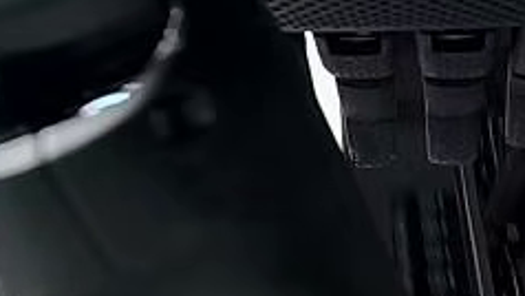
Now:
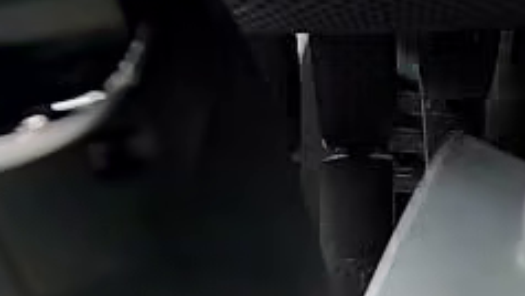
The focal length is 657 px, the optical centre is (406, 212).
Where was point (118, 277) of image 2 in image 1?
on the gripper
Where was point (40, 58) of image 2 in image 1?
on the gripper
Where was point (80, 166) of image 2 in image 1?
on the gripper
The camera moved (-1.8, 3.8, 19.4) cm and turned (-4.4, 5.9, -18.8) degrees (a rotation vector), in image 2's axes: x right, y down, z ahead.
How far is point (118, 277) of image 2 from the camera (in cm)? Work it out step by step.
In image 1: it moves with the camera, so can't triangulate
Depth ≈ 4.7 cm
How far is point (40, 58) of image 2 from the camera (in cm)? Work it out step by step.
In image 1: it moves with the camera, so can't triangulate
Depth ≈ 4.9 cm
